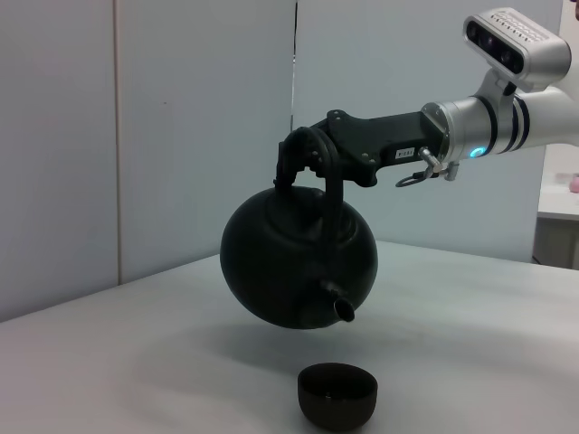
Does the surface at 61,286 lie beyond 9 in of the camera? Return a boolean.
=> True
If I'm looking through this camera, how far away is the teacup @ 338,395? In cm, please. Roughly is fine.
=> 37
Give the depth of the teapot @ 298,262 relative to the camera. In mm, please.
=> 384
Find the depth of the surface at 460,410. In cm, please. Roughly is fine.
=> 38
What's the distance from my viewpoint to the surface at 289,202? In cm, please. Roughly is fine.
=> 41
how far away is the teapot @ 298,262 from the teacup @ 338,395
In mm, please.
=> 93
